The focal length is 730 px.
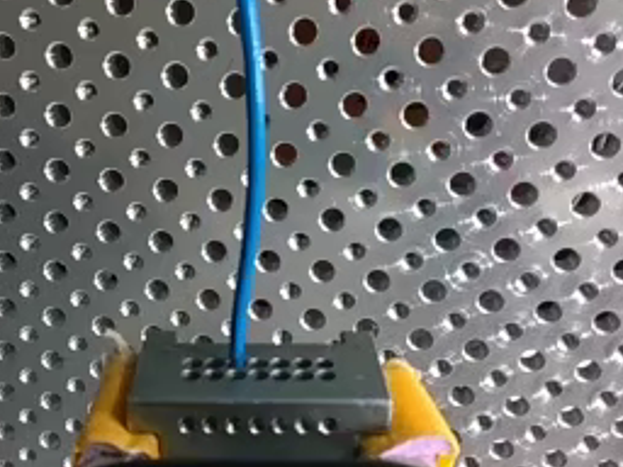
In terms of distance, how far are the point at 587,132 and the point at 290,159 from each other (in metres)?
0.10

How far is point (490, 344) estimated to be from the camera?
0.27 m

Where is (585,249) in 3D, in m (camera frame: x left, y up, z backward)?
(-0.092, -0.006, -0.258)

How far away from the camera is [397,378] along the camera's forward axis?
130 mm

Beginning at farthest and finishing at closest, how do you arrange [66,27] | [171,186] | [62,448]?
[62,448] → [171,186] → [66,27]

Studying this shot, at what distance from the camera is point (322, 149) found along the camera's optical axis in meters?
0.25

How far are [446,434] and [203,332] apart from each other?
172mm

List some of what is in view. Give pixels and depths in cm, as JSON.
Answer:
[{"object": "perforated metal counter", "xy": [522, 207], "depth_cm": 25.4}]

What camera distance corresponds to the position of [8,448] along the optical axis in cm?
30.4

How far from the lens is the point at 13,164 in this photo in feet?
0.87

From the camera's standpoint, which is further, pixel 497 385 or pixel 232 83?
pixel 497 385

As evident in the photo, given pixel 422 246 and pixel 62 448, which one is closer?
pixel 422 246

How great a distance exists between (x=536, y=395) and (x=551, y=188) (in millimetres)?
80

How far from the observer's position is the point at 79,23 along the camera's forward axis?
0.24 m

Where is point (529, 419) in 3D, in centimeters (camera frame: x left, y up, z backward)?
(-8.2, -7.0, -28.2)

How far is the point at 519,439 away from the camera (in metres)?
0.28

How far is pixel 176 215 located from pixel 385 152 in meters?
0.08

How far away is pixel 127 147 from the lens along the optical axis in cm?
25.4
